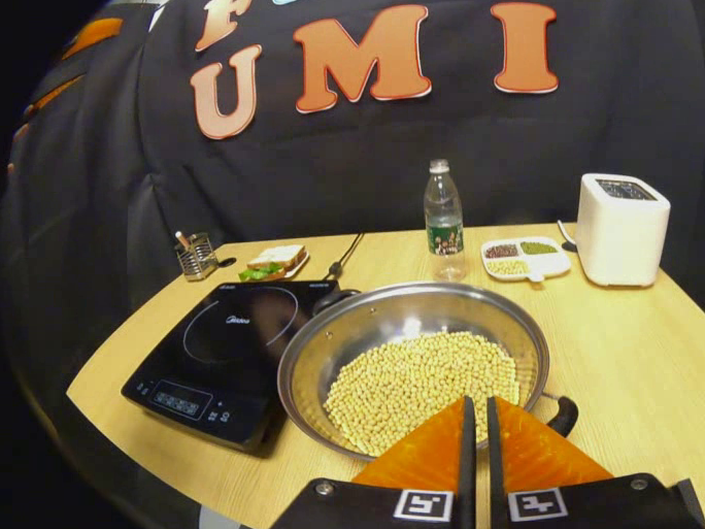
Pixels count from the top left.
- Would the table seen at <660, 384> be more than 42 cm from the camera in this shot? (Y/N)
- N
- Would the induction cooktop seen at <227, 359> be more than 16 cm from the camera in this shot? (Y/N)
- Y
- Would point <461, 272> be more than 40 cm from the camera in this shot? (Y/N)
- Y
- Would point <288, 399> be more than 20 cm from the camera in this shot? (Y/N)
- Y
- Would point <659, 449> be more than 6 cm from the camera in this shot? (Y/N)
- Y
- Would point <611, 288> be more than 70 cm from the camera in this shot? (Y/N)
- N
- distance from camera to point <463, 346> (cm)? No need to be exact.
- 34 cm
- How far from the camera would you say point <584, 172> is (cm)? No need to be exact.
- 62 cm
